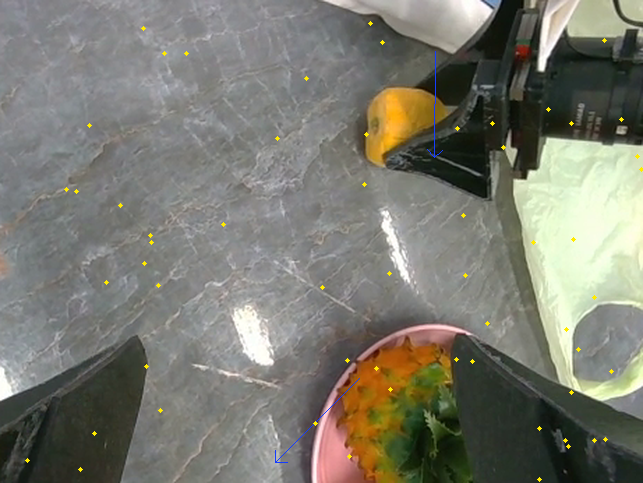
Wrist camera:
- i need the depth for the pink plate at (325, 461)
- Roughly 39.2 centimetres.
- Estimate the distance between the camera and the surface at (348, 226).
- Roughly 42.5 centimetres.
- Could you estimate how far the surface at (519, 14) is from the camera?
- Roughly 30.7 centimetres.
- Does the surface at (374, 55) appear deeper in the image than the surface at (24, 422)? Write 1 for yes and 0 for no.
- 1
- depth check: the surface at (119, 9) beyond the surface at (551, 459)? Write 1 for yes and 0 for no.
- 1
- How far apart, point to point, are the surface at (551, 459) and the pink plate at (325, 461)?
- Roughly 33.1 centimetres.
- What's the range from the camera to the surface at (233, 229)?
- Roughly 38.4 centimetres.
